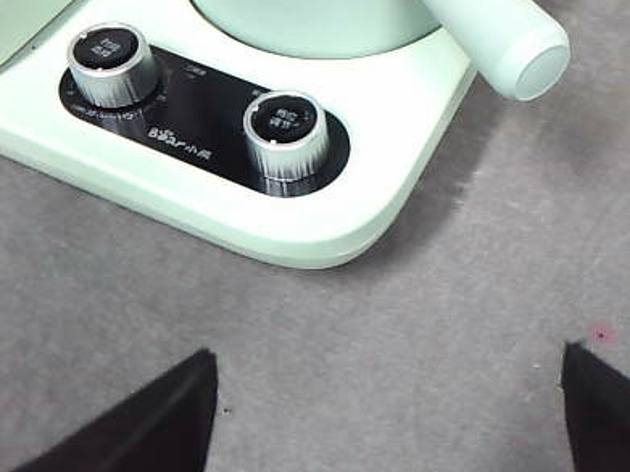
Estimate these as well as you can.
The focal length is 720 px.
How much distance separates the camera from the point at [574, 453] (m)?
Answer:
In this image, the depth of the point at [574, 453] is roughly 0.112 m.
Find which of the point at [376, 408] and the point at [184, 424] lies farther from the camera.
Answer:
From the camera's viewpoint, the farther of the point at [376, 408] and the point at [184, 424] is the point at [376, 408].
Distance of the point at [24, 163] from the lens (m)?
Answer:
Seen from the camera, the point at [24, 163] lies at a depth of 0.347 m.
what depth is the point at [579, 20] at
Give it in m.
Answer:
From the look of it, the point at [579, 20] is 0.417 m from the camera.
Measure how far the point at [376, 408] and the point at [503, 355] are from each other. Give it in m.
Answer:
The actual distance between the point at [376, 408] and the point at [503, 355] is close to 0.059 m.
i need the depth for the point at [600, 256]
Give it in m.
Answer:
The point at [600, 256] is at a depth of 0.332 m.
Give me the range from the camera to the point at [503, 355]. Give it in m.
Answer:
From the lens, the point at [503, 355] is about 0.309 m away.
